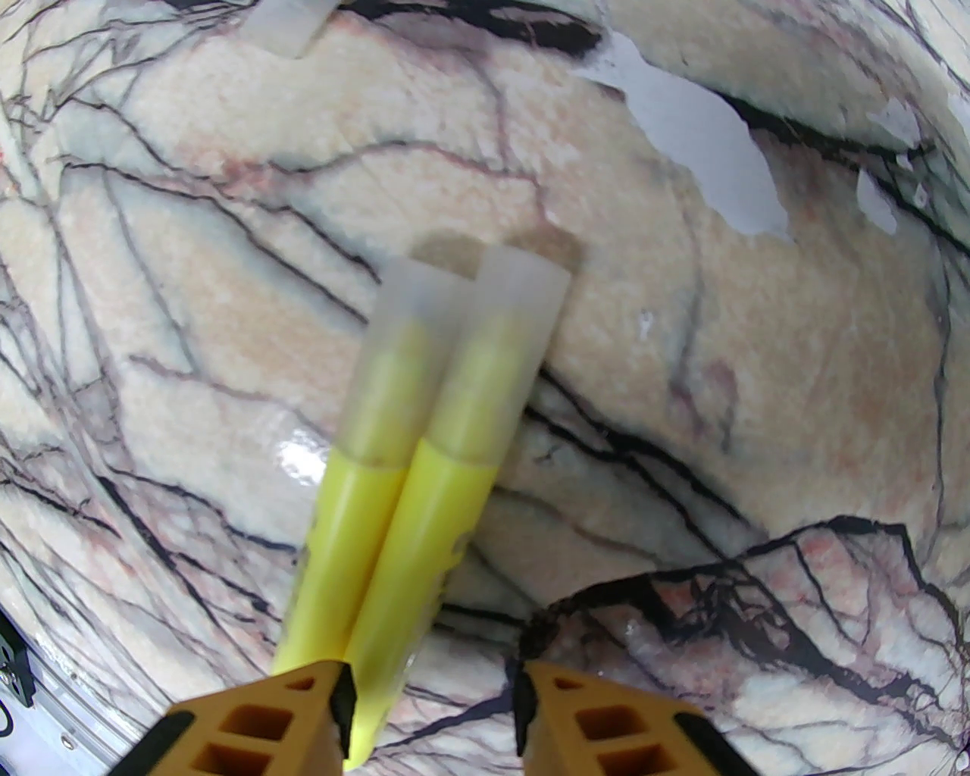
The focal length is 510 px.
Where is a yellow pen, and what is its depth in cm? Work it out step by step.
Position in the image: (520, 289)
Endpoints: (400, 496), (476, 523)
Apparent span = √((476 - 400)² + (523 - 496)²) = 81 px
Physical span ≈ 1.4 cm
Depth = focal length · physical span / apparent span = 510 · 1.4 / 81 = 8.8 cm
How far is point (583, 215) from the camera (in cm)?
8.6
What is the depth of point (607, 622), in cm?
9.6
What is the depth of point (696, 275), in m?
0.083
